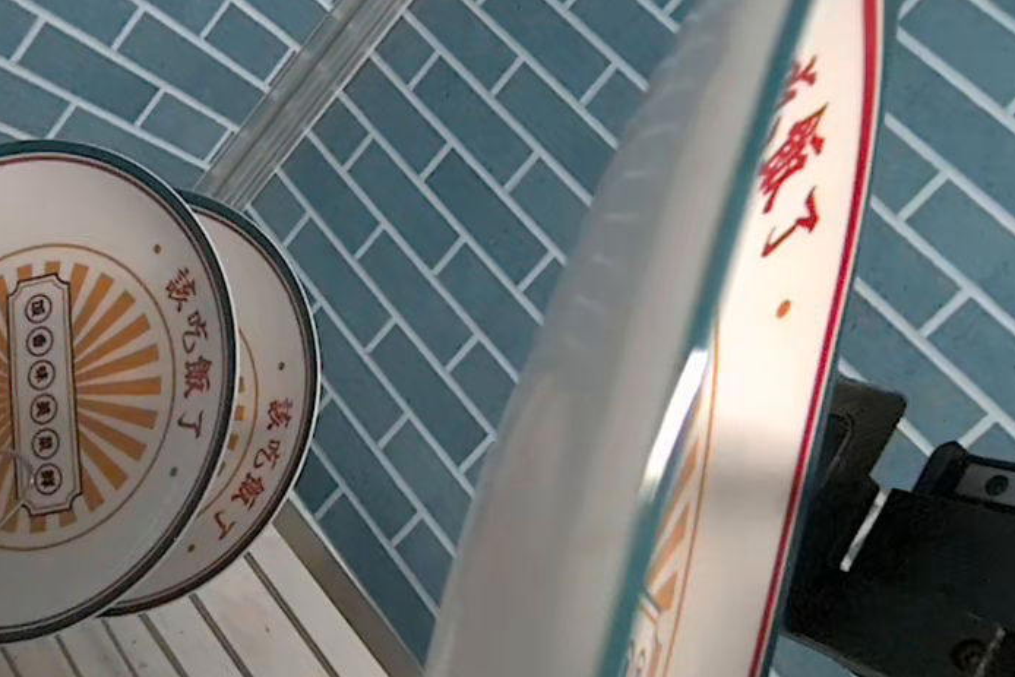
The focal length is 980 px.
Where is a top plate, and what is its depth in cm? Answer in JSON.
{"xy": [275, 383], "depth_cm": 42.7}
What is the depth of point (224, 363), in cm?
36.0
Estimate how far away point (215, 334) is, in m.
0.365
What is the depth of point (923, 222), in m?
0.636
